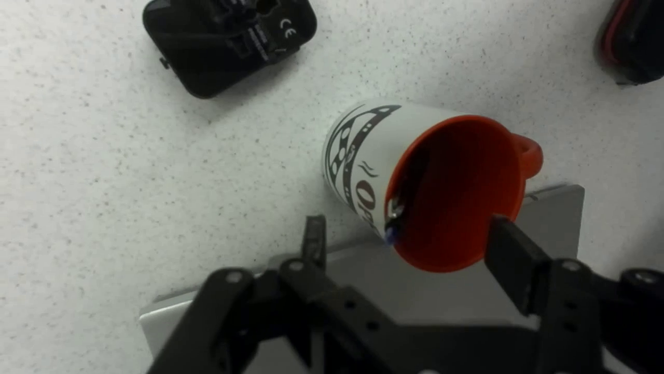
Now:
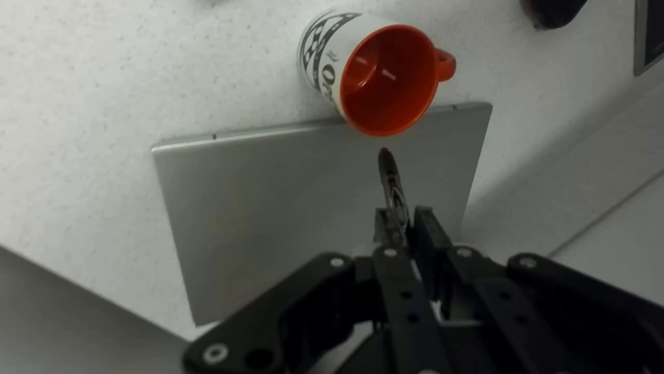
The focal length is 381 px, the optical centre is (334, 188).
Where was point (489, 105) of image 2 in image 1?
[579, 188]
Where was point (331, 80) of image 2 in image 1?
[370, 203]
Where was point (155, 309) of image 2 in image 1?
out of view
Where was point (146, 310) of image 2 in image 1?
out of view
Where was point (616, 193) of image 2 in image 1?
out of view
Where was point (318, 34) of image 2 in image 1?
[346, 138]
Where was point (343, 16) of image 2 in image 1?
[376, 112]
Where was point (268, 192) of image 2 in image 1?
hidden
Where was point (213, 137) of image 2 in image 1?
hidden
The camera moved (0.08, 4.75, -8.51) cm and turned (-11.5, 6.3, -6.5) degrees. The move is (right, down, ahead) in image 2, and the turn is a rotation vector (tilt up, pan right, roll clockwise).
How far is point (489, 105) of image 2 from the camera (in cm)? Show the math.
In image 1: (579, 188)
Lens distortion: small
Corrected for the turn = (579, 188) rotated by (11.5, -6.3, 6.5) degrees = (529, 137)
Shift in x = 529 - 489 = 40 px
Pixels from centre = 529 - 334 = 195 px
Depth = (focal length · move right - pixels from centre · move ahead) / shift = (381 · 0.08 - 195 · (-8.51)) / 40 = (30.48 - (-1659.45)) / 40 = 1689.93 / 40 = 42.2 cm
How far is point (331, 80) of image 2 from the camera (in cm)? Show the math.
In image 1: (370, 203)
Lens distortion: small
Corrected for the turn = (370, 203) rotated by (11.5, -6.3, 6.5) degrees = (331, 128)
Shift in y = 128 - 80 = 48 px
Pixels from centre = 128 - 188 = -60 px
Depth = (focal length · move down - pixels from centre · move ahead) / shift = (381 · 4.75 - (-60) · (-8.51)) / 48 = (1809.75 - 510.6) / 48 = 1299.15 / 48 = 27.1 cm
